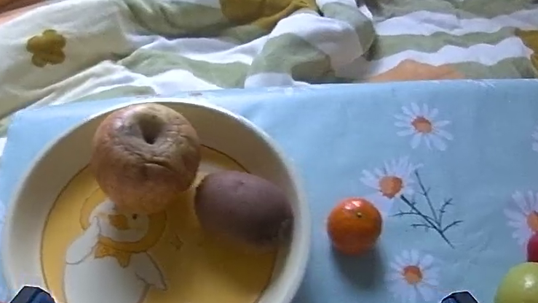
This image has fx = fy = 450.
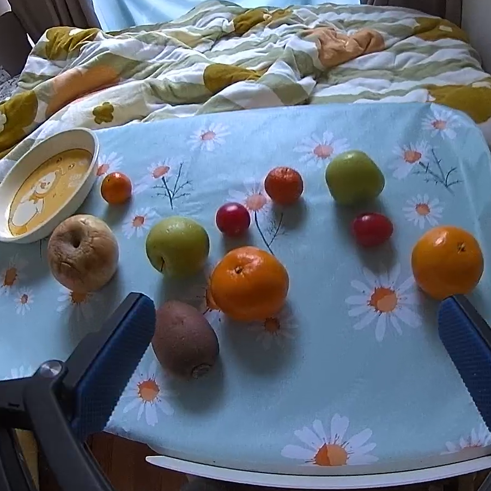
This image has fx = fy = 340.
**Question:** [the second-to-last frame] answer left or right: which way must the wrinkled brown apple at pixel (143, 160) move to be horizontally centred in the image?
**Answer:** right

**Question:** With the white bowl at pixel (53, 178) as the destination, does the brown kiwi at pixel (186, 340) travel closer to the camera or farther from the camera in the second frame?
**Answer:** farther

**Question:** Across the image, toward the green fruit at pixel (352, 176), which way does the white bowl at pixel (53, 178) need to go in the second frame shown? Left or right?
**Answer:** right

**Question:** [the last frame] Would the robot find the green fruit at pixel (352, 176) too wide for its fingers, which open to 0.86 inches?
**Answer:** Yes

